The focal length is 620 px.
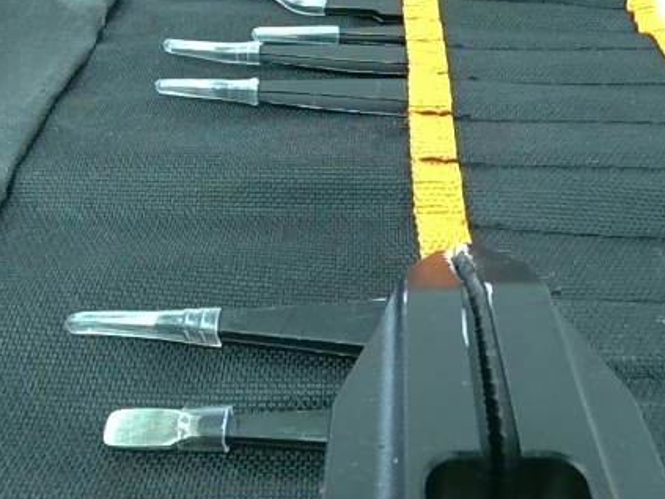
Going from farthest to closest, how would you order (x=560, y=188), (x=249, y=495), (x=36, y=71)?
(x=36, y=71)
(x=560, y=188)
(x=249, y=495)

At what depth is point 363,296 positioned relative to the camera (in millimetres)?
109

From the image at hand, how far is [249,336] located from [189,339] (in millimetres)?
10

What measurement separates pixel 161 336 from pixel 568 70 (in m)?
0.111

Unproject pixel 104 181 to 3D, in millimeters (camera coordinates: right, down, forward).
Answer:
(-45, -14, 129)

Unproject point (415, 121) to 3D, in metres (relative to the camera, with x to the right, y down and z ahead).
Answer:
(0.018, -0.028, 0.134)

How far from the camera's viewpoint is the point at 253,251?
117 millimetres

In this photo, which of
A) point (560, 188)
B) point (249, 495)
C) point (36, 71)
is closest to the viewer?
point (249, 495)

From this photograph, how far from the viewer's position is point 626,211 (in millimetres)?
114

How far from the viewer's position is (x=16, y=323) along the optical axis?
110 millimetres

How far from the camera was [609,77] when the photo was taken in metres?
0.144

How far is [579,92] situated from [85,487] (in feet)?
0.409

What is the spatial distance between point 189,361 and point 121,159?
0.050 m

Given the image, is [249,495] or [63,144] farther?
[63,144]

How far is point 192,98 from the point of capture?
0.148 metres

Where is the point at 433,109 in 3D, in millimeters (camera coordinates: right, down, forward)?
(22, -31, 136)

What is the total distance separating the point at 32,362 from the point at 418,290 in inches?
2.59

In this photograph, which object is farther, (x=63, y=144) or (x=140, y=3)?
(x=140, y=3)

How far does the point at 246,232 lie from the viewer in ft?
0.395

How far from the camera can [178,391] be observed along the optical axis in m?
0.101

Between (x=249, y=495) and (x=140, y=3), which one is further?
(x=140, y=3)

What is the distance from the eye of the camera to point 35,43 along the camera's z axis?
163mm

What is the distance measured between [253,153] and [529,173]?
0.056 metres
